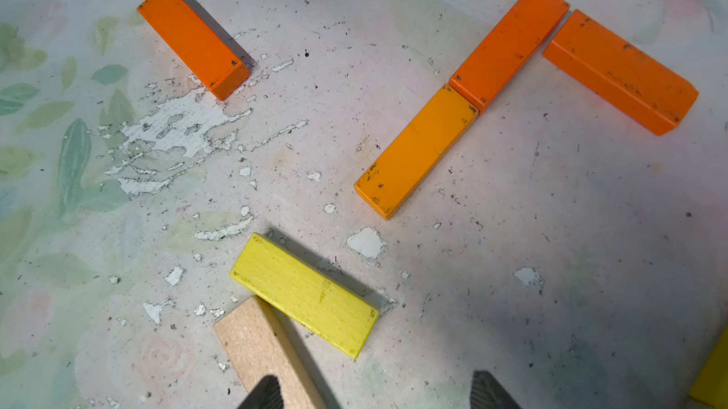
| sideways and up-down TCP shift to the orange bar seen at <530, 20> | Right by 104 mm / up by 101 mm |
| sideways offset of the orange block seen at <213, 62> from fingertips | Left by 109 mm |
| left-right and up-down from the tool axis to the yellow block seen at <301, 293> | Left by 41 mm / down by 35 mm |
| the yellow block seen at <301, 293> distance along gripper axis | 81 mm |
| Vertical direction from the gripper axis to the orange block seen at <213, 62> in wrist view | Up |
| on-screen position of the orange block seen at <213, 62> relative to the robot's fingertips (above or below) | Above |
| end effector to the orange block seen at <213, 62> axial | 170 mm |
